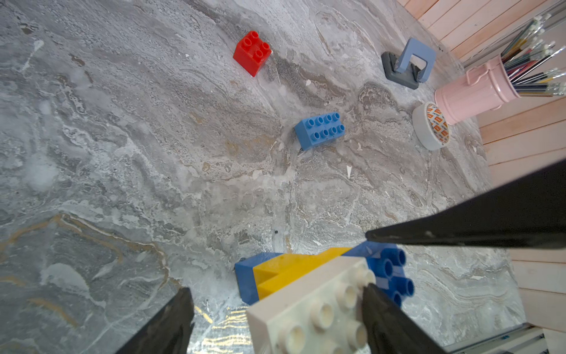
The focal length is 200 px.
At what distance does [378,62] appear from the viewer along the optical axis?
0.387 metres

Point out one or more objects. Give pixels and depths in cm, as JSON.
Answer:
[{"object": "red brick", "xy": [251, 52], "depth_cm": 22.4}, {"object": "light blue brick", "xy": [320, 130], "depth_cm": 24.6}]

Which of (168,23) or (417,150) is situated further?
(417,150)

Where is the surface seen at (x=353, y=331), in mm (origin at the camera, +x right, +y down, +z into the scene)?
(31, 59, 82)

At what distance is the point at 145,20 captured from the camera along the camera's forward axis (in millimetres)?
195

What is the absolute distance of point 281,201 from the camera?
0.219 m

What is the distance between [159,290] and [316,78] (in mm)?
299

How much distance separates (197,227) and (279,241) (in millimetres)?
81

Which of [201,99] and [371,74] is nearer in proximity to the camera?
[201,99]

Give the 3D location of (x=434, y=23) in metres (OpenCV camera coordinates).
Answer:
(0.439, -0.414, 0.555)

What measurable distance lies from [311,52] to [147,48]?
0.217 m

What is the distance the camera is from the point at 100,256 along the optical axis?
0.142m

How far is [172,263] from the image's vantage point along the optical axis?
0.526 ft

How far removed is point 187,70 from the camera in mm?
204

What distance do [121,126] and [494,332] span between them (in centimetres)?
63.9

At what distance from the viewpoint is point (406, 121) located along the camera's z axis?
386 millimetres

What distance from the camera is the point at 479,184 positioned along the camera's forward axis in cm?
48.5

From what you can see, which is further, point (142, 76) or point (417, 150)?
point (417, 150)
